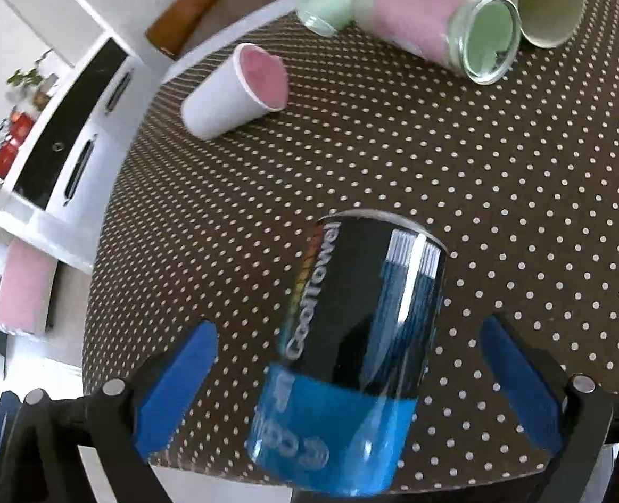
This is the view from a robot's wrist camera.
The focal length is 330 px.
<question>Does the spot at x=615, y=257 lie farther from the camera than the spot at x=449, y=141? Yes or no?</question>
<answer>No.</answer>
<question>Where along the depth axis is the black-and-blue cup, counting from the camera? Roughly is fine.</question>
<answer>Looks like 11 centimeters.</answer>
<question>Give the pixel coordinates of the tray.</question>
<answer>I can't see the tray here.</answer>
